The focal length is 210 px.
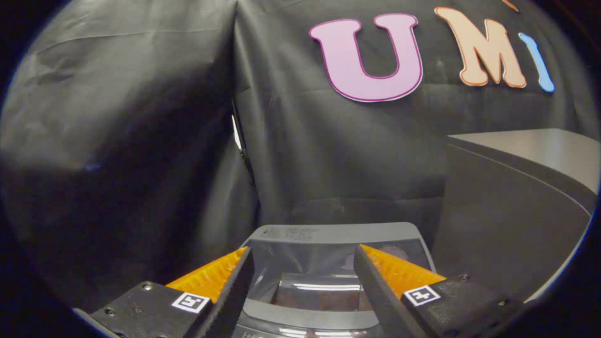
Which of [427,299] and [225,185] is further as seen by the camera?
[225,185]

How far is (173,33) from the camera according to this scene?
0.258 meters

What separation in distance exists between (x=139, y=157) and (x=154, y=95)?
0.407ft

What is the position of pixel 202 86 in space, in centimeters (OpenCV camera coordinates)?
(-19.9, -19.0, 35.3)

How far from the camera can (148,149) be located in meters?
0.286

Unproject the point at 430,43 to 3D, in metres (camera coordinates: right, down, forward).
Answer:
(0.247, -0.273, 0.261)

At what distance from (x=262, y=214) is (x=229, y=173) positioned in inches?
5.05

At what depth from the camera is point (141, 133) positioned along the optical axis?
0.266 m

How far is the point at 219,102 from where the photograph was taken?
405mm

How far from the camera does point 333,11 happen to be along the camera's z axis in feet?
0.938

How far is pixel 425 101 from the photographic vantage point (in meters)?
0.299

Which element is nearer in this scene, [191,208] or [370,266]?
[370,266]

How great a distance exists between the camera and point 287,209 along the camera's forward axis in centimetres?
42.0

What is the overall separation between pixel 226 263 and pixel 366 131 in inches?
12.71

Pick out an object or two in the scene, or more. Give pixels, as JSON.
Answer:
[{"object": "grey cabinet", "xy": [517, 207]}, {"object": "washing machine lid", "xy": [331, 258]}]

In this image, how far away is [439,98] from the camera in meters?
0.290

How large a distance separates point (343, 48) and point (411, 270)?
37.8 cm

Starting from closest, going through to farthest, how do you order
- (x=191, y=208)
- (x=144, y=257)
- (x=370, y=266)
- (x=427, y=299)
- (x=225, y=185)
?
1. (x=427, y=299)
2. (x=370, y=266)
3. (x=144, y=257)
4. (x=191, y=208)
5. (x=225, y=185)
